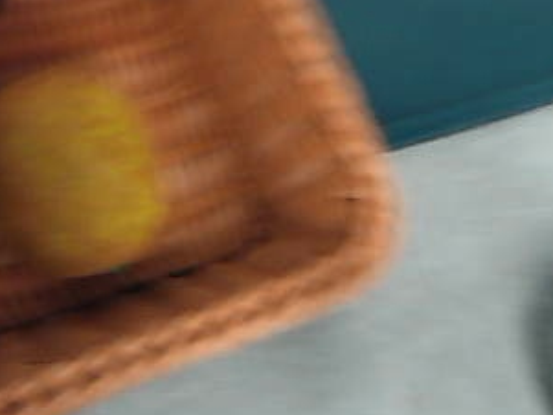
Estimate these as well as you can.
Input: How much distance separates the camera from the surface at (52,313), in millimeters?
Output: Estimated at 312 millimeters.
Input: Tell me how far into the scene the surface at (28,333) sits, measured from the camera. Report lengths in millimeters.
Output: 297 millimeters, roughly.
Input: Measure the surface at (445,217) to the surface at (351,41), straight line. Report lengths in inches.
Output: Just about 3.6 inches.
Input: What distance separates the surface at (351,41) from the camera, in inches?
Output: 15.2 inches.
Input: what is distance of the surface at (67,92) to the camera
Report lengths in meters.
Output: About 0.289 meters.
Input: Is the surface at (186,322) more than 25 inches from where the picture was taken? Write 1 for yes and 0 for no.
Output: 0
